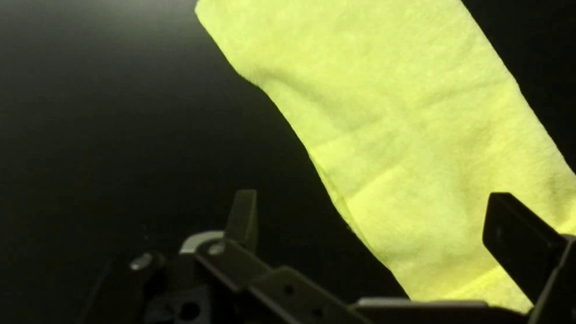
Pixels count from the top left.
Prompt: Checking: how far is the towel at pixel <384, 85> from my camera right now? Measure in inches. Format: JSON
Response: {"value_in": 12.5}

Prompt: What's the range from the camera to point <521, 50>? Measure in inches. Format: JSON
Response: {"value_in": 11.9}

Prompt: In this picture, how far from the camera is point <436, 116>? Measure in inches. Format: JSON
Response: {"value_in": 12.2}

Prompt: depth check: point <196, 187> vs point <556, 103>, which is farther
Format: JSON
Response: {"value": "point <196, 187>"}

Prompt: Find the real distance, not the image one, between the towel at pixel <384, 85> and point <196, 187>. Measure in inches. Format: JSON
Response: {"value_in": 7.1}

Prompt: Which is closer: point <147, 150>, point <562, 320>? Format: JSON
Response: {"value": "point <562, 320>"}

